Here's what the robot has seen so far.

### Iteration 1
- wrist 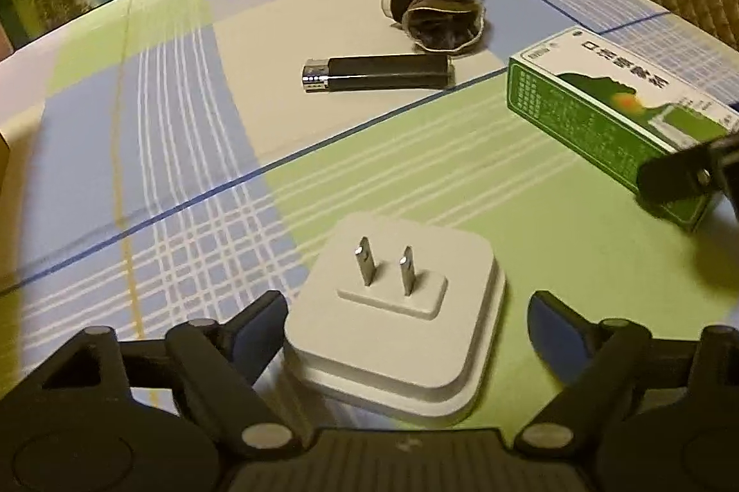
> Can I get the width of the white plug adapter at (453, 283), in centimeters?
6.1 centimeters.
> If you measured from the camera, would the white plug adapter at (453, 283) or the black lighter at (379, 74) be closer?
The white plug adapter.

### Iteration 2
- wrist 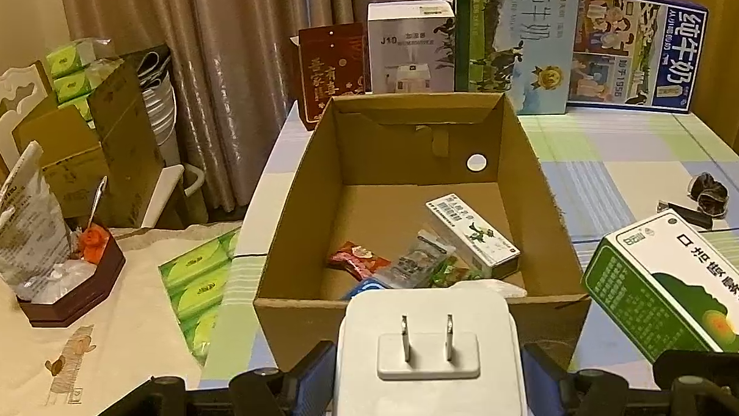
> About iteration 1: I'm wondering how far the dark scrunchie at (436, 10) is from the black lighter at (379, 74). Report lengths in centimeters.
5.1 centimeters.
